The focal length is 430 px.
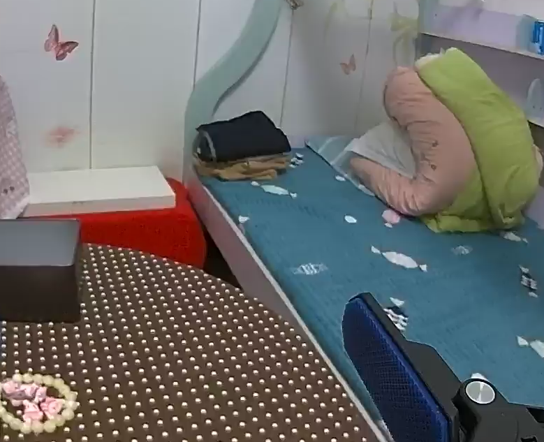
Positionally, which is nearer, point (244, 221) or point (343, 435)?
point (343, 435)

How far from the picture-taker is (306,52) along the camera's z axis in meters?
1.773

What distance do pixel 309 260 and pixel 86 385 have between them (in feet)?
2.804

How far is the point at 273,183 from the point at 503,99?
92.9 cm

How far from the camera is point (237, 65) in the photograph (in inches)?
64.97

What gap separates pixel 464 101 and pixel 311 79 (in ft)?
2.370

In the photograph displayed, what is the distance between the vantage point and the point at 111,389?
0.324 meters

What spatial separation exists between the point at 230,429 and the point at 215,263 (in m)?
1.464

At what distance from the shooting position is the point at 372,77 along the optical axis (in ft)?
6.455

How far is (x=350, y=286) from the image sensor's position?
1050 mm

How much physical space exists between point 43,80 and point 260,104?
890 mm

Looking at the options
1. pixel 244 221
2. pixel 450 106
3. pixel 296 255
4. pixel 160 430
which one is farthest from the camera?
pixel 450 106

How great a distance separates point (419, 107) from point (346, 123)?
0.598 m

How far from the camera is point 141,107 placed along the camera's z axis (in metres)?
1.585

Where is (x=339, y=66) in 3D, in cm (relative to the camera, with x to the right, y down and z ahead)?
(33.1, -68.4, 187.0)

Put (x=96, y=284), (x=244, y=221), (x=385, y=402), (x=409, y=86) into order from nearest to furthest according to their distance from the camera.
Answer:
(x=385, y=402)
(x=96, y=284)
(x=244, y=221)
(x=409, y=86)

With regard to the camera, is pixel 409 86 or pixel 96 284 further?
pixel 409 86

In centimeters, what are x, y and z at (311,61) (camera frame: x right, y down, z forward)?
(19.6, -68.5, 180.1)

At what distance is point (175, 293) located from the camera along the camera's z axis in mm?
459

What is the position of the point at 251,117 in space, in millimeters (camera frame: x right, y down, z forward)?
(-75, -396, 1640)

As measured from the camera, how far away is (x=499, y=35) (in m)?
1.563

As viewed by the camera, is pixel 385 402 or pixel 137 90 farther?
pixel 137 90

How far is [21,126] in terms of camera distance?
4.590 ft
